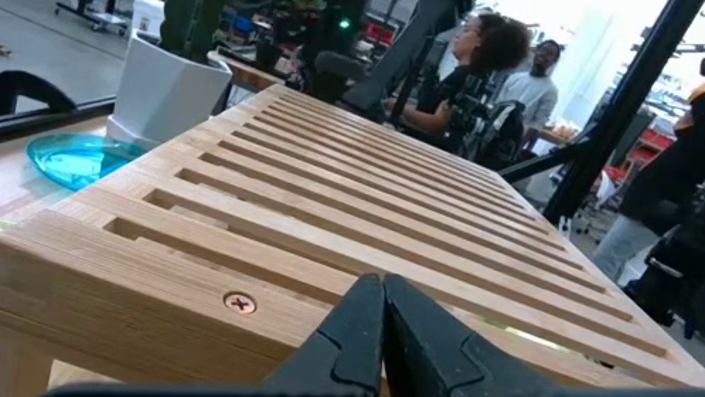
Q1. From the camera, how far is the surface at x=675, y=311 (centimetres)?
A1. 84.8 cm

Q2. What depth does the camera see the surface at x=130, y=326 at (centimetres)?
A2. 10.6 cm

Q3. Looking at this photo, what's the depth of the surface at x=439, y=12 (centimetres)?
A3. 74.6 cm

Q4. Of the surface at x=443, y=366 and the surface at x=142, y=261, which lies nearer to the camera?
A4. the surface at x=443, y=366

Q5. depth of the surface at x=341, y=53
In centimetres, please.
A5. 58.8 cm

Q6. Work out how far the surface at x=592, y=329 is from the camera's viewpoint. In centimetres, please.
A6. 19.8 cm

